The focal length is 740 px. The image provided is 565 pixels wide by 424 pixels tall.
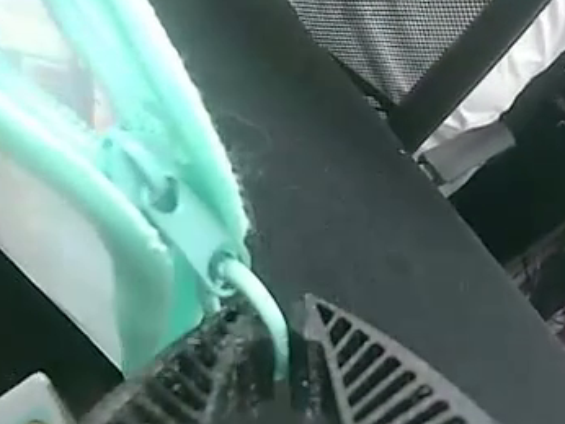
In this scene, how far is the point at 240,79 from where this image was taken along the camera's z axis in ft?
1.427

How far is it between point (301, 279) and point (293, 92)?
14.1 cm

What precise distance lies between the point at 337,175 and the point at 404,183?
55mm

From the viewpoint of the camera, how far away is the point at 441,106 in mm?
587

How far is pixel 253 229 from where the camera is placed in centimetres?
36.7

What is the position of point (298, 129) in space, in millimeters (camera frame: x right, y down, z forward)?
(9, -48, 434)

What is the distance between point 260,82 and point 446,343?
0.611 feet

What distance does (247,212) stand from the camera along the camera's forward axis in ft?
1.219

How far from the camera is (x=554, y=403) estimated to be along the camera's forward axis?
1.331ft

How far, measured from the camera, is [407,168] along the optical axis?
18.47 inches

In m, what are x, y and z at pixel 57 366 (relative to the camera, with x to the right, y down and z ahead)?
(-0.080, 0.055, 0.273)

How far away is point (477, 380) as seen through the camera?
0.385m

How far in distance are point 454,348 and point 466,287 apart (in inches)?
1.90

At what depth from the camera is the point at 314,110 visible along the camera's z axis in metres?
0.455

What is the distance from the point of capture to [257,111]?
424 mm

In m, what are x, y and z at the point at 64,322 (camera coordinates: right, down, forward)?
(-0.081, 0.041, 0.284)

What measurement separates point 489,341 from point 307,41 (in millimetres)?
231

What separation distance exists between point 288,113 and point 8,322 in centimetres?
21.7
